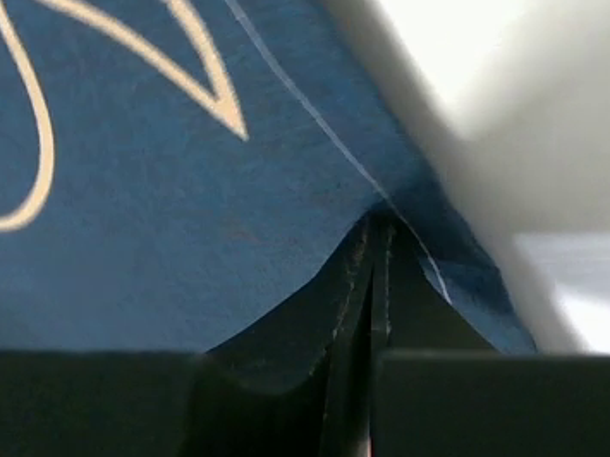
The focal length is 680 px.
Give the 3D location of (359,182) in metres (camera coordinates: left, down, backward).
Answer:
(-0.011, -0.009, -0.137)

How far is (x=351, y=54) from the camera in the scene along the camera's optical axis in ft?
0.375

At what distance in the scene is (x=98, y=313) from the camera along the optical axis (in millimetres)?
280

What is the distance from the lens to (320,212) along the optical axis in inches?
5.94

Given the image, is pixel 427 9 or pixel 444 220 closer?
pixel 427 9

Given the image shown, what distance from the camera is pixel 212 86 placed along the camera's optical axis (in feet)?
0.453

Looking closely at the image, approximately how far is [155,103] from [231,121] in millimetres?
20

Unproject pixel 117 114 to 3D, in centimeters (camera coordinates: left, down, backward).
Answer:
(4.4, -2.7, -16.4)

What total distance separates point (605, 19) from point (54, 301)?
26.0 cm

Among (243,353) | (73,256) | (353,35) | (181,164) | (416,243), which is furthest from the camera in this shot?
(73,256)

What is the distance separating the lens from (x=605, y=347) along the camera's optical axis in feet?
0.477

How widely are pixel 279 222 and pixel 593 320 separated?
0.244ft

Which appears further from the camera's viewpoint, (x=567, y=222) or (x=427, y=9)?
(x=567, y=222)

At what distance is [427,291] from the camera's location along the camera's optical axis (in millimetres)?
101

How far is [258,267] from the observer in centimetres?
18.4

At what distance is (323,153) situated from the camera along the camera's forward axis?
13.6cm

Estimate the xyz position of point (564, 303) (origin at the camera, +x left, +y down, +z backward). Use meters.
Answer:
(-0.055, 0.016, -0.141)

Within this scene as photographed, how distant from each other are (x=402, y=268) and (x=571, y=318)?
55mm

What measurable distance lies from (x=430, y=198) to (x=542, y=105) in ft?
0.103

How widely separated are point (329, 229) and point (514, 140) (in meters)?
0.053

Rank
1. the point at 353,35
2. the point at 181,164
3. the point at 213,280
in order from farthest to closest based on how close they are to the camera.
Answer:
the point at 213,280 → the point at 181,164 → the point at 353,35

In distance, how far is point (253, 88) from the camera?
13.2 centimetres
